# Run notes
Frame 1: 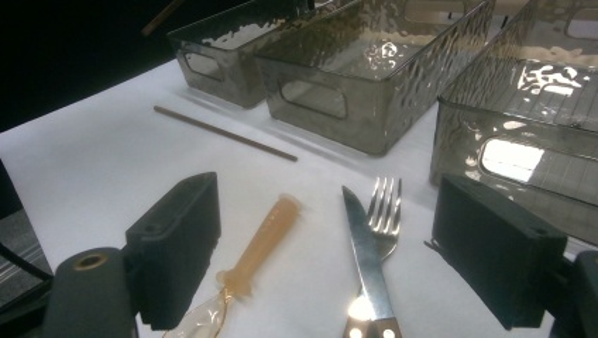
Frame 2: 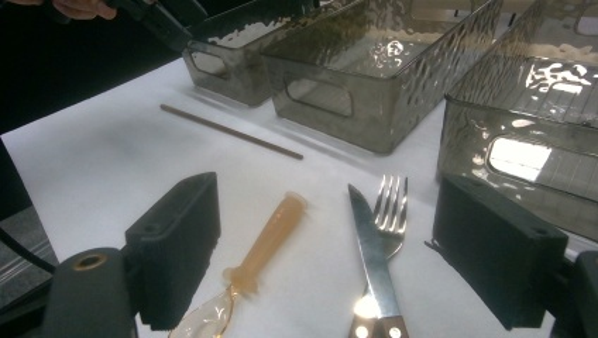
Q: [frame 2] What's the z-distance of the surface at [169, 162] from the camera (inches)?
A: From the look of it, the surface at [169, 162] is 12.9 in from the camera.
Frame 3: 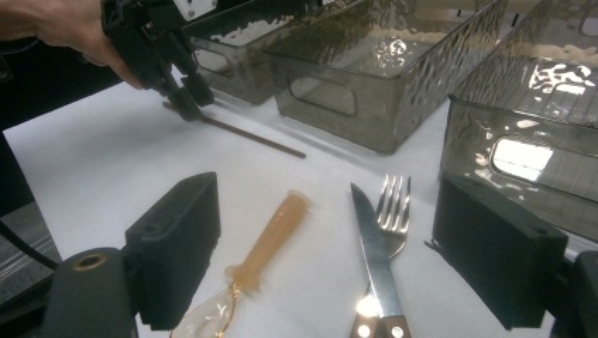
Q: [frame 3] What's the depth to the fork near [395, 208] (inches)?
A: The fork near [395, 208] is at a depth of 9.2 in.
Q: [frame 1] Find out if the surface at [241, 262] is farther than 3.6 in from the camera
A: yes
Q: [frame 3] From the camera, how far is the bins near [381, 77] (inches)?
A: The camera sees the bins near [381, 77] at a depth of 9.1 in.
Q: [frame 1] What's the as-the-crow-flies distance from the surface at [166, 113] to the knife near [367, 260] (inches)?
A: The estimated distance from the knife near [367, 260] to the surface at [166, 113] is 13.2 in.
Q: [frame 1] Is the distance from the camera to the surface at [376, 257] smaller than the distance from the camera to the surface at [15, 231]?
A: yes
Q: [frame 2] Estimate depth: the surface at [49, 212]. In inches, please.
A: From the look of it, the surface at [49, 212] is 11.7 in from the camera.
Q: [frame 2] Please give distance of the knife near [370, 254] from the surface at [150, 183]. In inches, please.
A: The distance from the knife near [370, 254] to the surface at [150, 183] is 8.9 in.
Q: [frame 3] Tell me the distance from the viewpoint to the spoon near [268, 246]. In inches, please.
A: The distance from the camera to the spoon near [268, 246] is 8.6 in.
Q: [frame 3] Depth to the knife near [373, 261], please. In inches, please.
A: Relative to the camera, the knife near [373, 261] sits at a depth of 7.7 in.
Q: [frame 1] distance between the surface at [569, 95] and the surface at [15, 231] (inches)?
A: The real-world distance between the surface at [569, 95] and the surface at [15, 231] is approximately 66.4 in.
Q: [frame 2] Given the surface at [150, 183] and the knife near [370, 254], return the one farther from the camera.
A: Checking the surface at [150, 183] against the knife near [370, 254], the farther from the camera turns out to be the surface at [150, 183].
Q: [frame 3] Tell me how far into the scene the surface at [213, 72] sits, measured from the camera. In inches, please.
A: The distance from the camera to the surface at [213, 72] is 16.1 in.
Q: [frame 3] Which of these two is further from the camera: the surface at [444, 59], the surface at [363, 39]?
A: Comparing how far the surface at [444, 59] and the surface at [363, 39] are from the camera, the farther is the surface at [363, 39].
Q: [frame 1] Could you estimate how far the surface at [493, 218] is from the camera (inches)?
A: In camera coordinates, the surface at [493, 218] has a depth of 2.9 in.
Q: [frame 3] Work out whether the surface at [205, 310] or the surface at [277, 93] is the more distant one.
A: Comparing how far the surface at [205, 310] and the surface at [277, 93] are from the camera, the farther is the surface at [277, 93].
